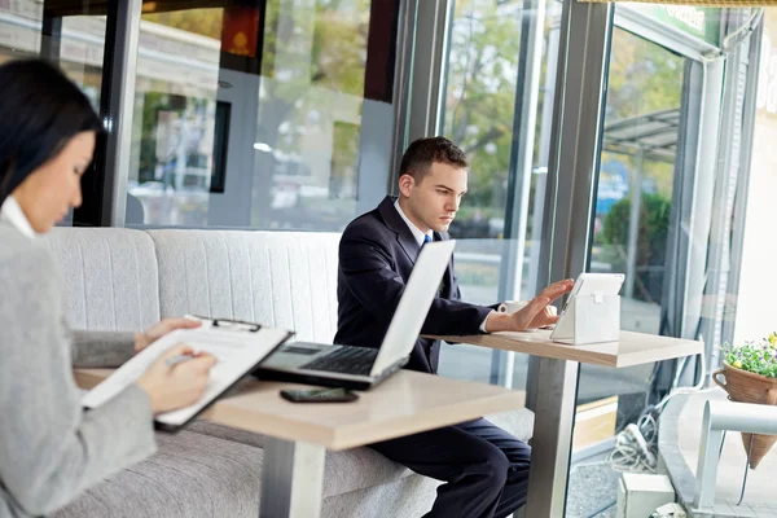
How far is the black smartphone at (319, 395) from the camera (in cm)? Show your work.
Opposite edges: (280, 395), (358, 395)
Real size across the line of sight ≈ 12.5 cm
Apparent size = 358 - 280 = 78 px
Focal length ≈ 1000 px
Depth = focal length × real size / apparent size = 1000 × 12.5 / 78 = 160.3 cm
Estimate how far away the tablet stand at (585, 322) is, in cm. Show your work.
Opposite edges: (552, 330), (620, 330)
Real size across the line of sight ≈ 17.9 cm
Apparent size = 620 - 552 = 68 px
Depth = focal length × real size / apparent size = 1000 × 17.9 / 68 = 263.2 cm
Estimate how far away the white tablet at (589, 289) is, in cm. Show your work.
Opposite edges: (566, 299), (624, 278)
Real size across the line of sight ≈ 16.6 cm
Apparent size = √((624 - 566)² + (299 - 278)²) = 62 px
Depth = focal length × real size / apparent size = 1000 × 16.6 / 62 = 267.7 cm
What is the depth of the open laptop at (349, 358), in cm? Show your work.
Opposite edges: (261, 379), (455, 242)
Real size across the line of sight ≈ 42.7 cm
Apparent size = √((455 - 261)² + (379 - 242)²) = 237 px
Depth = focal length × real size / apparent size = 1000 × 42.7 / 237 = 180.2 cm
